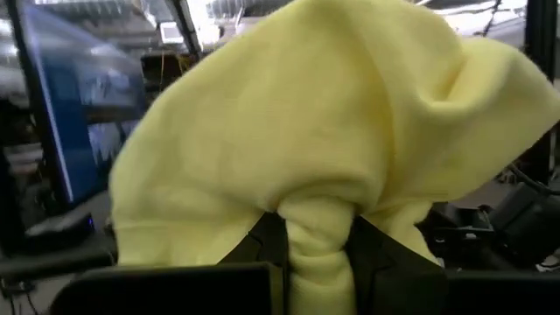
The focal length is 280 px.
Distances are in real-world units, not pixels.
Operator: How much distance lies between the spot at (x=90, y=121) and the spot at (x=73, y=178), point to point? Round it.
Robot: Roughly 16 centimetres.
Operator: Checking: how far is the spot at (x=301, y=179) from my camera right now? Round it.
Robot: Roughly 8 centimetres.
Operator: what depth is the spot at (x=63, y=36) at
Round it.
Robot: Roughly 58 centimetres.
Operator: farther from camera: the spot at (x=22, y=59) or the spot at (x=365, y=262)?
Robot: The spot at (x=22, y=59).
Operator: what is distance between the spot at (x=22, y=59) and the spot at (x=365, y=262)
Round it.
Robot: Roughly 64 centimetres.
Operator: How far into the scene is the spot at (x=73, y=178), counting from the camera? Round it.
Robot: Roughly 58 centimetres.
